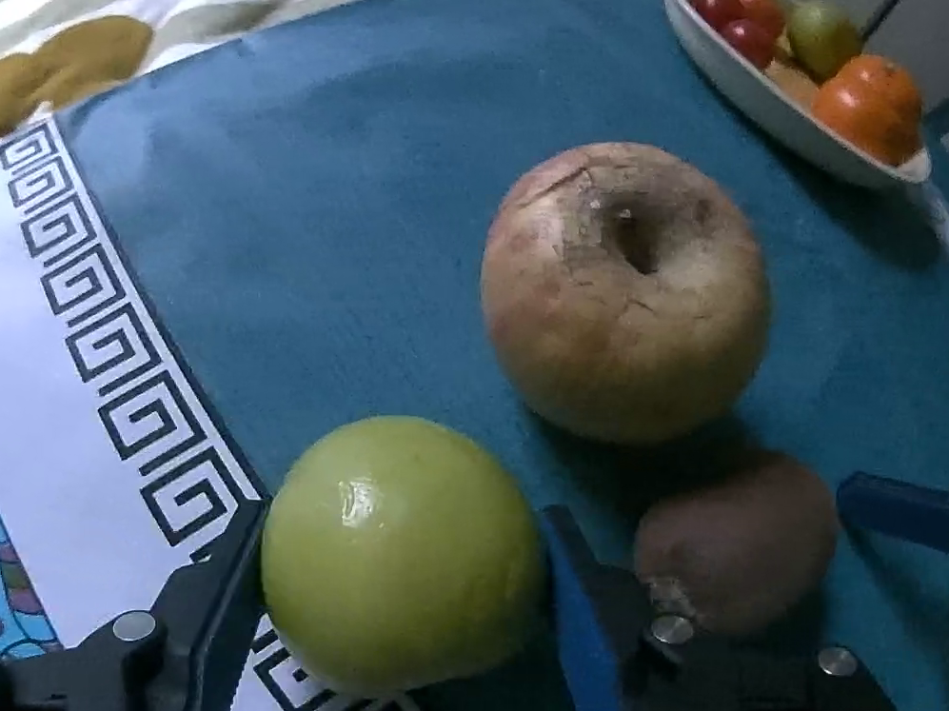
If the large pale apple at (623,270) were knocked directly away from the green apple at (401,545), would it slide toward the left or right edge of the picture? right
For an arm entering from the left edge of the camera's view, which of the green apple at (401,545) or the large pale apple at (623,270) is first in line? the green apple
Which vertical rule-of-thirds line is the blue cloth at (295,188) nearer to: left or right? left
